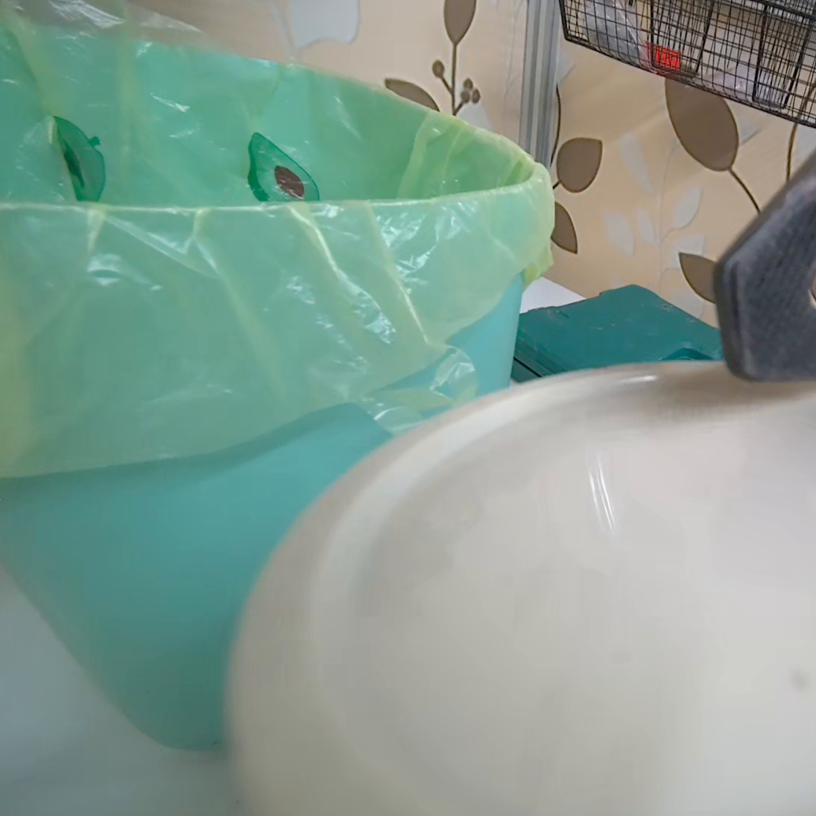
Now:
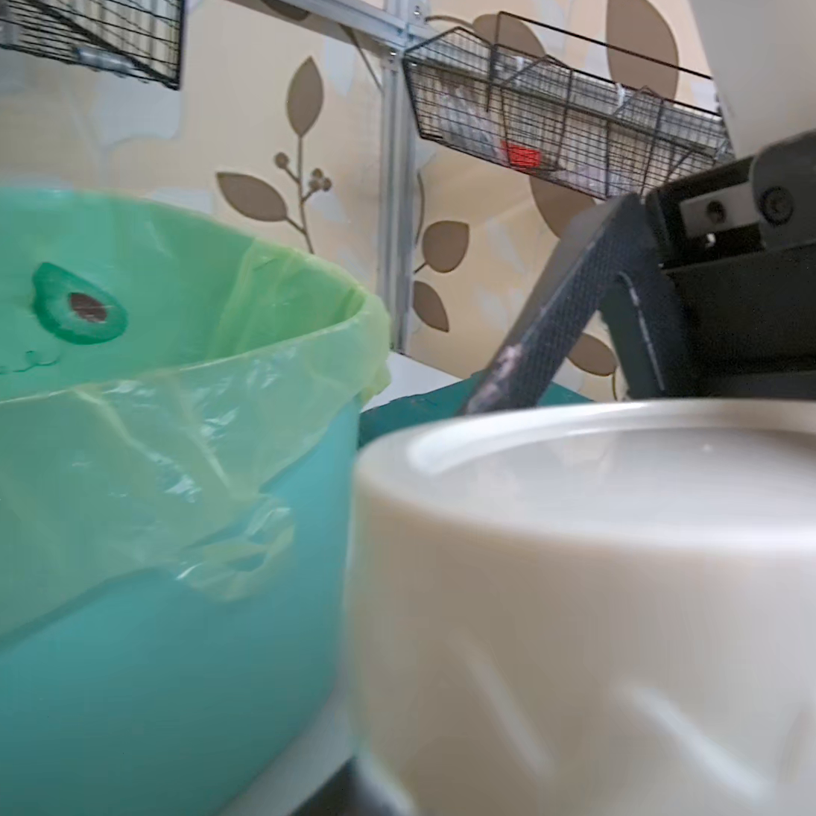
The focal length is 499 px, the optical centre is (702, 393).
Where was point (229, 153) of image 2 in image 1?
[395, 59]
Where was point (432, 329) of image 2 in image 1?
[562, 250]
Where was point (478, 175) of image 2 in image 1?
[615, 86]
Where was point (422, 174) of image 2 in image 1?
[560, 88]
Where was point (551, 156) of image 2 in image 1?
[696, 56]
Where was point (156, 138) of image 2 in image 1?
[338, 42]
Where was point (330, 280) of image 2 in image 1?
[498, 153]
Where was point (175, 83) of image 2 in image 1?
out of view
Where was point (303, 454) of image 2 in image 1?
[479, 319]
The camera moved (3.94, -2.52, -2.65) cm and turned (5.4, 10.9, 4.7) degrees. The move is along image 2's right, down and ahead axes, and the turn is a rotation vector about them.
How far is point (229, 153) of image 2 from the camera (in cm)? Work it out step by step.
Match in image 1: (395, 59)
Lens distortion: small, but non-square pixels can throw off triangulation
Estimated depth ≈ 54.2 cm
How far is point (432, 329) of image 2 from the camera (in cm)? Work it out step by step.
Match in image 1: (562, 250)
Lens distortion: small, but non-square pixels can throw off triangulation
Estimated depth ≈ 83.6 cm
